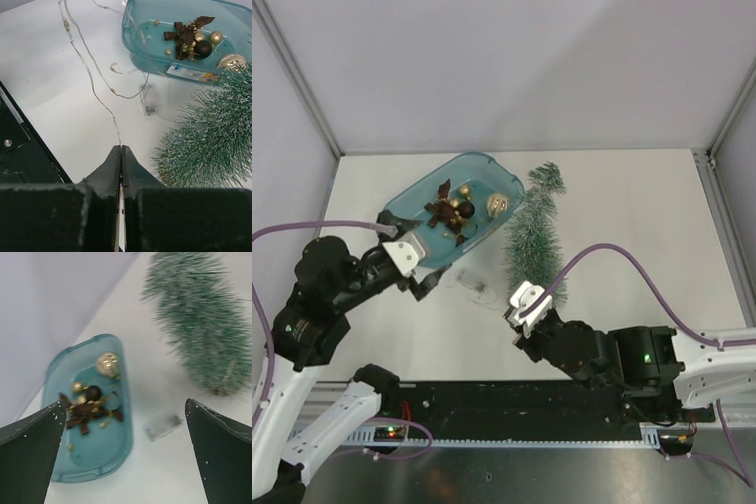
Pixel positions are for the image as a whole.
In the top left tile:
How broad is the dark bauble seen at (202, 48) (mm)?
45 millimeters

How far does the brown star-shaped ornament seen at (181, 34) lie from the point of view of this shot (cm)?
Close to 55.5 centimeters.

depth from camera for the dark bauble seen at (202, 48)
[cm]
Its depth is about 52.9 centimeters.

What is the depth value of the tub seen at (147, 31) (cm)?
Roughly 57.9 centimeters.

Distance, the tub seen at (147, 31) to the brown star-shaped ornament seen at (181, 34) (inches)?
I'd say 3.7 inches.

